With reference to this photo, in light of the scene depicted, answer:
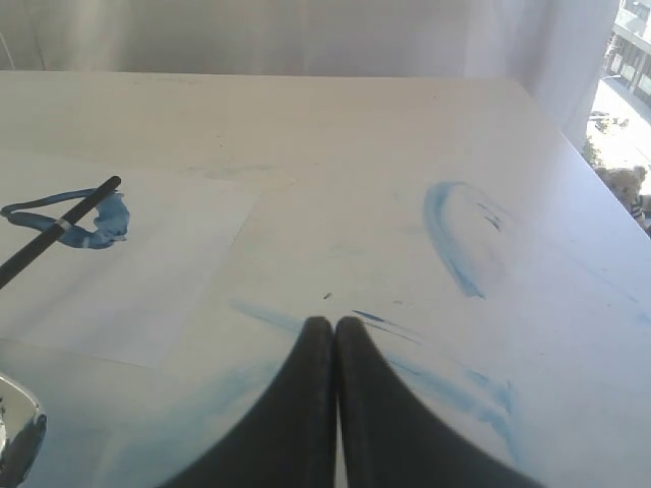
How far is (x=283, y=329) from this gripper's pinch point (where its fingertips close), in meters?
0.217

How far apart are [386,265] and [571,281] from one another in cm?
13.7

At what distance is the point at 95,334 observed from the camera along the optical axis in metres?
0.326

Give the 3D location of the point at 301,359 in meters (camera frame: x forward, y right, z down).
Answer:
(0.095, -0.004, 0.026)

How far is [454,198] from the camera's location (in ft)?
1.526

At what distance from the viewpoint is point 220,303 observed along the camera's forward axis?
0.350m

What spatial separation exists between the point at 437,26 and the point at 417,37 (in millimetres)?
30

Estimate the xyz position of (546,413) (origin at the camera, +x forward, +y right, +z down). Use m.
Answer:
(0.286, 0.126, 0.108)

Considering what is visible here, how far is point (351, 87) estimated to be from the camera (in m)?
0.686

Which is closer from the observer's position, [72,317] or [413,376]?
[413,376]

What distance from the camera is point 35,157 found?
0.514 metres

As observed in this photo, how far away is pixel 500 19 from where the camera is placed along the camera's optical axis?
698 millimetres

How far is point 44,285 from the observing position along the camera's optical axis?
14.26 inches

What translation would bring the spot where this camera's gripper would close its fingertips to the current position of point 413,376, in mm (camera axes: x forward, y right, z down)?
(184, 52, 60)

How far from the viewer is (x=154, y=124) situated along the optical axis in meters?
0.581

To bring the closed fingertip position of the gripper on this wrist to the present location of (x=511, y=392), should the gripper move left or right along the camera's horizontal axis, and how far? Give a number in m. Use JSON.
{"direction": "right", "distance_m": 0.108}

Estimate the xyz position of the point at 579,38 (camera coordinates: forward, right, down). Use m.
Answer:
(0.701, 0.353, -0.255)

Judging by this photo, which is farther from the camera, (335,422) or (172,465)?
(172,465)

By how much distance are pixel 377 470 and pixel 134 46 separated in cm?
80.8

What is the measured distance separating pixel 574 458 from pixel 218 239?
283mm

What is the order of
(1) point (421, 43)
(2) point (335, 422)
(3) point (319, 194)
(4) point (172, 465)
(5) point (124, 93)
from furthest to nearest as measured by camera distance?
(1) point (421, 43) → (5) point (124, 93) → (3) point (319, 194) → (4) point (172, 465) → (2) point (335, 422)

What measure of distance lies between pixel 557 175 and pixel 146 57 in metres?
0.600

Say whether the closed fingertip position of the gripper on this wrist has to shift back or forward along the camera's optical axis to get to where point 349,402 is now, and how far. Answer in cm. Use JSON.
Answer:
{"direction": "back", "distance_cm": 3.8}

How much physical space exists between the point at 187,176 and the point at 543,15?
0.532 metres

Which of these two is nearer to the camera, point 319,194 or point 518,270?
point 518,270

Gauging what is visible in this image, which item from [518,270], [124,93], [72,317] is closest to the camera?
[72,317]

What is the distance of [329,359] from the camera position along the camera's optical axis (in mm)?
95
